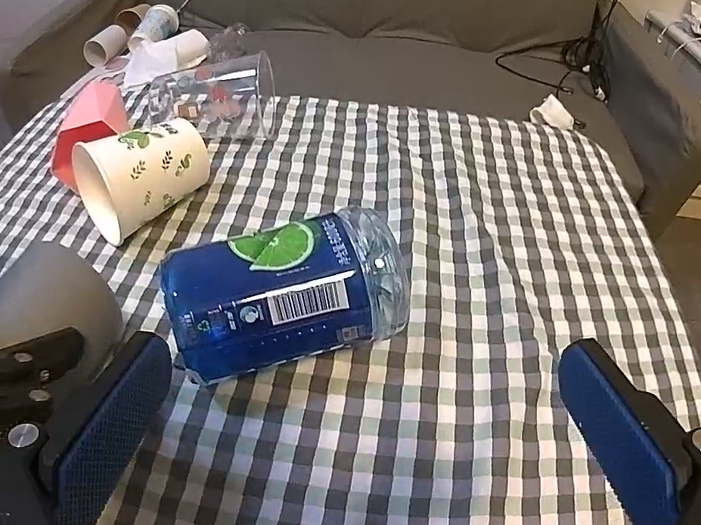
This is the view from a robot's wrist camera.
Input: If the white paper cup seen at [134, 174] were nudged away from the picture's centre line, which way would it travel, right or left?
Output: left
Input: Imagine wiping the image blank with a sideways stroke beginning at the left border. Does the white paper cup vanish ahead of the centre point?
Output: yes
